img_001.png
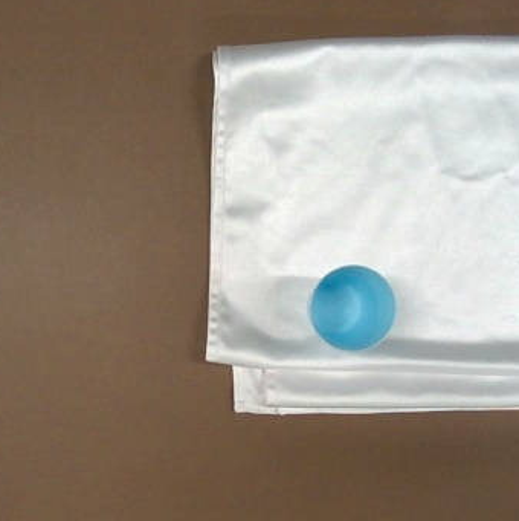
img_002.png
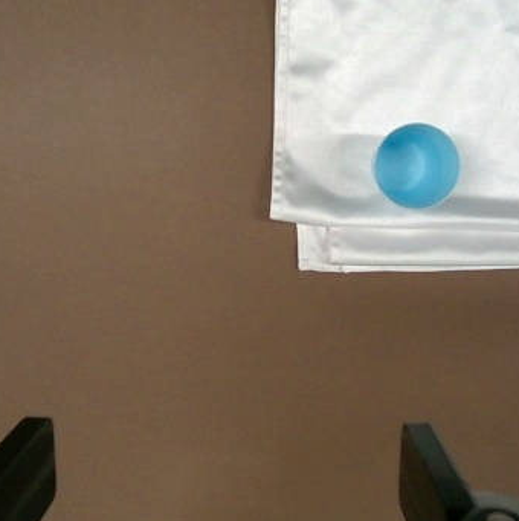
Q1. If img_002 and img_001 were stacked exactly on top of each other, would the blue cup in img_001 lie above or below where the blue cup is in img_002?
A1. below

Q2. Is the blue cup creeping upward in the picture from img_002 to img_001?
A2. no

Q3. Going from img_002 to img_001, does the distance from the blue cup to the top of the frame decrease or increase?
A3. increase

